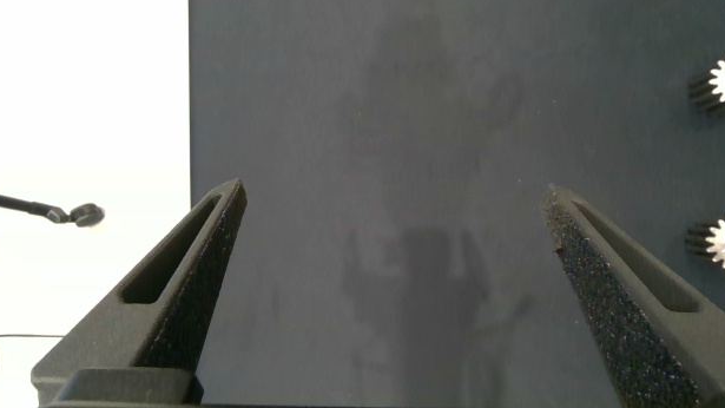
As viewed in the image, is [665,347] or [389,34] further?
[389,34]

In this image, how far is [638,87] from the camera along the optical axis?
329mm

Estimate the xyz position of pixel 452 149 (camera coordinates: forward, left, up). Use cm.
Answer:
(35.3, -8.2, 5.1)

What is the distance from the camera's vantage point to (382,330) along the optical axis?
1.177ft

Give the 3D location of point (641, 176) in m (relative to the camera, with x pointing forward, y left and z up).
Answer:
(0.326, -0.240, 0.024)

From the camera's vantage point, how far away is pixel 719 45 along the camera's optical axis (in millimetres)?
320

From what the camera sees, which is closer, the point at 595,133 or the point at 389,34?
the point at 595,133

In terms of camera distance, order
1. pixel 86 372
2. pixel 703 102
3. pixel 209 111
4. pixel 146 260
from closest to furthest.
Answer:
pixel 86 372 → pixel 146 260 → pixel 703 102 → pixel 209 111

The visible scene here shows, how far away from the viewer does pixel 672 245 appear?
0.320m

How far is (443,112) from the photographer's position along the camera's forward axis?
0.355 m

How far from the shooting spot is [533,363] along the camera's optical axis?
1.102ft

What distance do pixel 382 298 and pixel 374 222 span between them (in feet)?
0.238

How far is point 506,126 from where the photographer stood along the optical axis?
1.134ft

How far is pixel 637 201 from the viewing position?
32.6cm

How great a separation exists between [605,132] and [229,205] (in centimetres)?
34.1

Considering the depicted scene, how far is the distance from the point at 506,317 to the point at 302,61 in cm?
30.8

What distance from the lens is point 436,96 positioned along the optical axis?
0.356 m

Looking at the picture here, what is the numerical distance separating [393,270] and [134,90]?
33.3 centimetres

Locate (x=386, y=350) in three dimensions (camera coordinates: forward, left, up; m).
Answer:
(0.357, -0.022, -0.137)

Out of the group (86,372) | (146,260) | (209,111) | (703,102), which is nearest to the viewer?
(86,372)

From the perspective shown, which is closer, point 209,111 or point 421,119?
point 421,119

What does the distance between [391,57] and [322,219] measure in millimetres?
169

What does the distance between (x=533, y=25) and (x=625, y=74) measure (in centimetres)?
9.0
